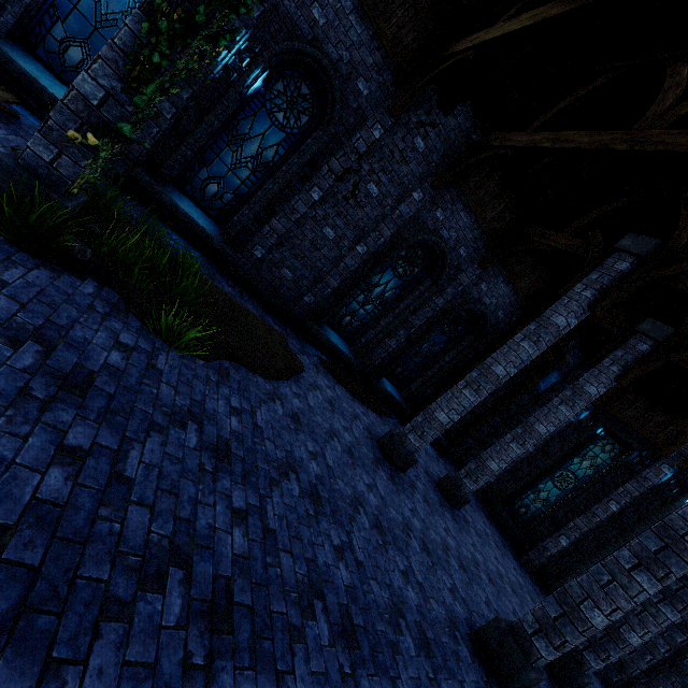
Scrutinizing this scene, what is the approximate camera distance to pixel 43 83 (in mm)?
5816

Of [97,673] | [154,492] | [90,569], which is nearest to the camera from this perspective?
[97,673]

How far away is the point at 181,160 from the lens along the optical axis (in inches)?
278

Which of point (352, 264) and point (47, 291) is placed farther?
point (352, 264)

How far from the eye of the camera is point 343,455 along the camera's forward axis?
6.24 m

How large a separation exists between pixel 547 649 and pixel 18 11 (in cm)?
1252

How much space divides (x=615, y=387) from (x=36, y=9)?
60.6ft

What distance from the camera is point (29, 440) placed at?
227 centimetres

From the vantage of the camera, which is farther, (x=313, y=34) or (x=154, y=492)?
(x=313, y=34)

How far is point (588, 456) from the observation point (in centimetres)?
1273

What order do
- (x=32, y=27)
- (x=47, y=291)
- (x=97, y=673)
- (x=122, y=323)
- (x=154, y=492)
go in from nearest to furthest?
(x=97, y=673) → (x=154, y=492) → (x=47, y=291) → (x=122, y=323) → (x=32, y=27)

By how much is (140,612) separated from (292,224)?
25.4 feet

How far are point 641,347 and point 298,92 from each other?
10.3 m

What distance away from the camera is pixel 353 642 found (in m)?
3.23

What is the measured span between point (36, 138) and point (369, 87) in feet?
20.9

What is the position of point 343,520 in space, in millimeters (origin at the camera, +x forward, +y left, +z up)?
(4637, 7, -2384)

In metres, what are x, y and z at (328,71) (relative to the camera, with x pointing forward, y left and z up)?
(6.86, 0.31, 5.43)

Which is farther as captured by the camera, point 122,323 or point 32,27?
point 32,27

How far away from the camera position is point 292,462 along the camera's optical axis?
468 centimetres

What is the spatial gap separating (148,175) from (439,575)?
30.2 feet

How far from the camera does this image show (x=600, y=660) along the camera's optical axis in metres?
6.36

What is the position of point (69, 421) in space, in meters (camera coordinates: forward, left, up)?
(2.58, 2.06, -0.58)

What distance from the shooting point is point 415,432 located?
7.99 metres
